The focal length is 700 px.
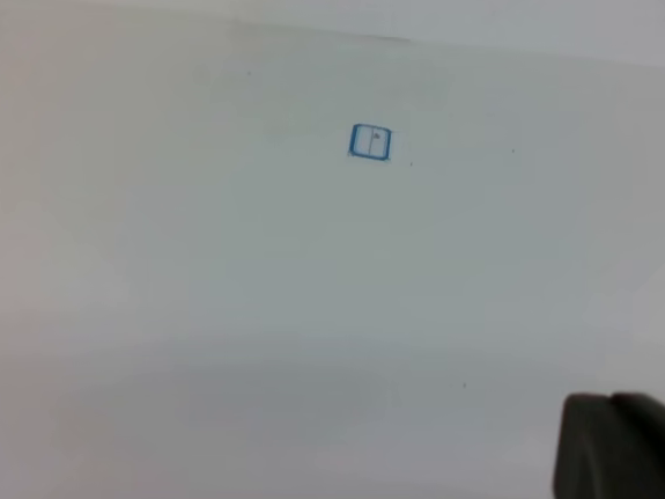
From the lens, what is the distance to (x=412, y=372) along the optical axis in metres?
0.329

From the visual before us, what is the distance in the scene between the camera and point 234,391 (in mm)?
304

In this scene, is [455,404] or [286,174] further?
[286,174]

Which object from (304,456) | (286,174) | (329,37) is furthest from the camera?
(329,37)

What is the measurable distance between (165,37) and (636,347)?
1.217 ft

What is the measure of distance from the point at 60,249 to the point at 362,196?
170 mm

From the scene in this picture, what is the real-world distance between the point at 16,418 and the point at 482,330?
0.217 meters

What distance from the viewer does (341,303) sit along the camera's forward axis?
35.2 cm

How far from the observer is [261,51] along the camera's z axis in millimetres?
518

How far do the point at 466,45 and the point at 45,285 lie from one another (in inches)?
15.20

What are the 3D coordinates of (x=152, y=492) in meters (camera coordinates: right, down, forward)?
(-0.068, 0.092, 0.266)

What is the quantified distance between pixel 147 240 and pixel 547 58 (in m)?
0.375

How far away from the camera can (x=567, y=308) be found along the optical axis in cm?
37.9

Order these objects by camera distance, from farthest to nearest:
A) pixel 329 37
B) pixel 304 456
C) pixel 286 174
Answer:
pixel 329 37
pixel 286 174
pixel 304 456

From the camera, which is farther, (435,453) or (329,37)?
(329,37)

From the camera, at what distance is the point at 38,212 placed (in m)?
0.362

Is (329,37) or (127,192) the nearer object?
(127,192)

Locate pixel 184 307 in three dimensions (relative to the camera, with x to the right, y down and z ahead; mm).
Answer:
(-70, 28, 334)

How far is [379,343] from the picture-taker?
1.110ft

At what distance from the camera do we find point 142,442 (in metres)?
0.280

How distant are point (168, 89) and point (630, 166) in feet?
1.038

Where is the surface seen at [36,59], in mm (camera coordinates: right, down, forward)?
(-192, -123, 460)

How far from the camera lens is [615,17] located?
55.9 centimetres
